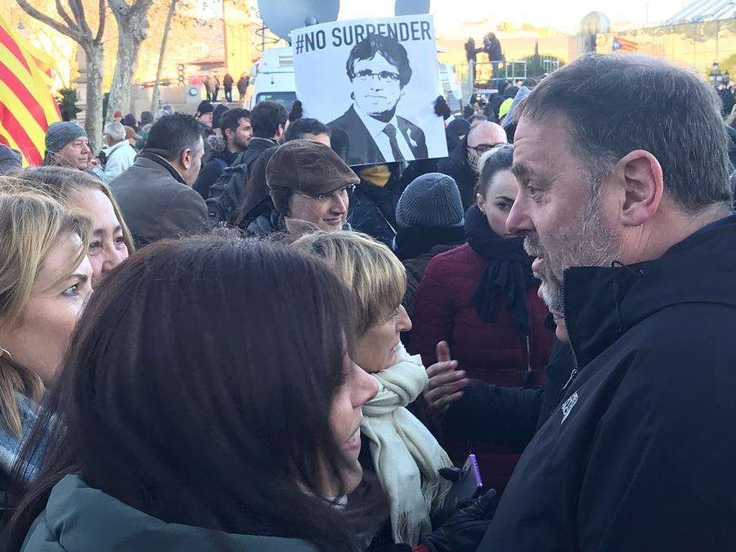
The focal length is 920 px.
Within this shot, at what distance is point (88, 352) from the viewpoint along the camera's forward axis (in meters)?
1.33

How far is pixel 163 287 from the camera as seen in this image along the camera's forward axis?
1319 millimetres

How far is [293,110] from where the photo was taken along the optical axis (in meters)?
7.01

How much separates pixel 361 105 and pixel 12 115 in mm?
3134

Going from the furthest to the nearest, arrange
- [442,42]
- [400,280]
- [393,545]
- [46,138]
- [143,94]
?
1. [442,42]
2. [143,94]
3. [46,138]
4. [400,280]
5. [393,545]

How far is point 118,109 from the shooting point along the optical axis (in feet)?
69.4

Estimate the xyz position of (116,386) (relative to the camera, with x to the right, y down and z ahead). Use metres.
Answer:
(-0.35, 0.15, 1.27)

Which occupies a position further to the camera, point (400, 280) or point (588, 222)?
point (400, 280)

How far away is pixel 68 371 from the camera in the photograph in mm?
1356

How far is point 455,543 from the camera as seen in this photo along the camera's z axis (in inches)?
90.4

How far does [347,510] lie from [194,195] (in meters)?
3.62

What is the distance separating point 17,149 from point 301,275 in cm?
679

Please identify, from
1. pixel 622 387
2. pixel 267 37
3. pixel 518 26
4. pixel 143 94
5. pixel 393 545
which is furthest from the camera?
pixel 518 26

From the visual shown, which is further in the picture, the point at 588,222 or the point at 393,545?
the point at 393,545

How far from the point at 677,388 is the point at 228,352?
2.42ft

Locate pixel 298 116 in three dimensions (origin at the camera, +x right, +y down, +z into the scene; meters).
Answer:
(-0.54, -1.24, 7.13)

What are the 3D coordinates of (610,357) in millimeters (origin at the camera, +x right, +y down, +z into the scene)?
(437, 148, 1671)

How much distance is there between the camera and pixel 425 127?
6222 millimetres

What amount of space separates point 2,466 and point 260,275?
2.82ft

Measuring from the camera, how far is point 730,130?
4811 mm

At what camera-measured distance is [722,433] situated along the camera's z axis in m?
1.47

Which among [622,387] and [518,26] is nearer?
[622,387]

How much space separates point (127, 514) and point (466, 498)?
56.8 inches
